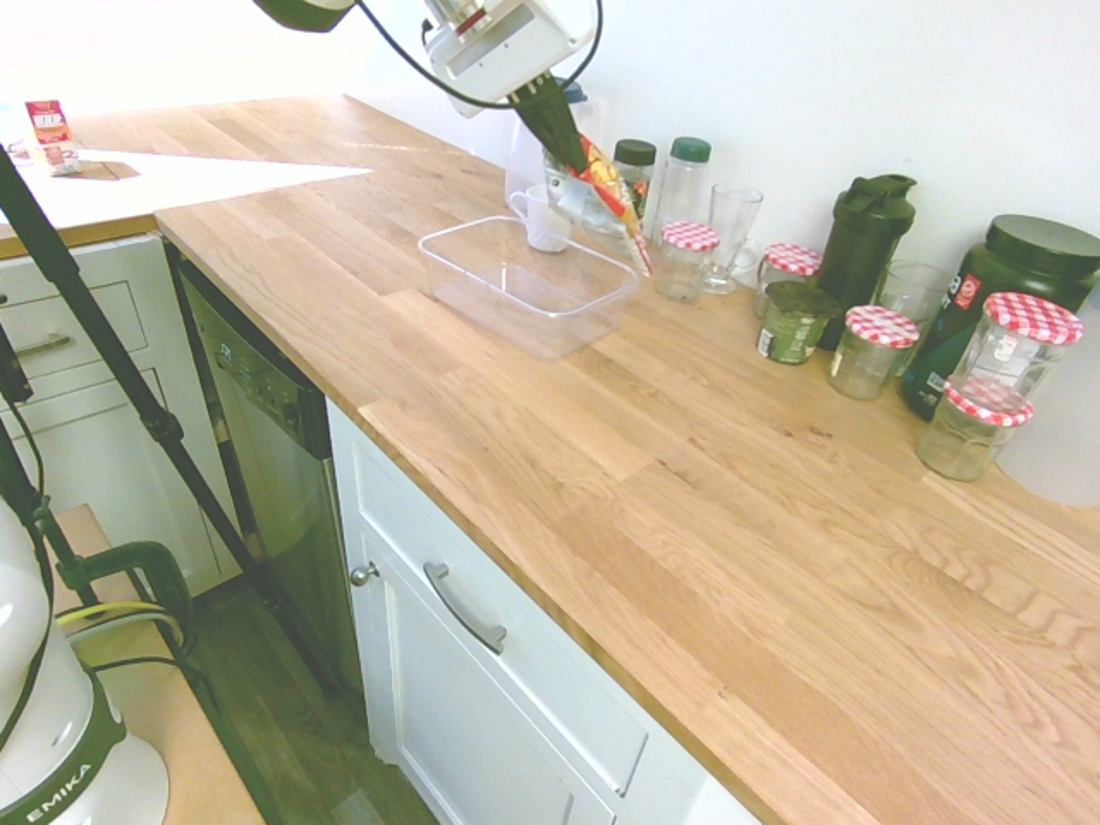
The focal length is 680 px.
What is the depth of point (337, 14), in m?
0.528
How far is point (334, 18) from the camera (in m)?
0.530
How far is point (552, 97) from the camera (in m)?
0.621
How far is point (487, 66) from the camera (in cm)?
62.8
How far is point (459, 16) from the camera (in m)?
0.589
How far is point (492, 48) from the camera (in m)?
0.609
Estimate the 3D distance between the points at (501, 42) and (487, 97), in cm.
6.6
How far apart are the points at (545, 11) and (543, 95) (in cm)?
8.3
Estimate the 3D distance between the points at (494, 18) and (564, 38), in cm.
7.6
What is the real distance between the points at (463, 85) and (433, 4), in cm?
9.4
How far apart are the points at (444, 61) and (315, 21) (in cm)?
16.3
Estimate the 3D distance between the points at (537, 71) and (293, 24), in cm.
20.0
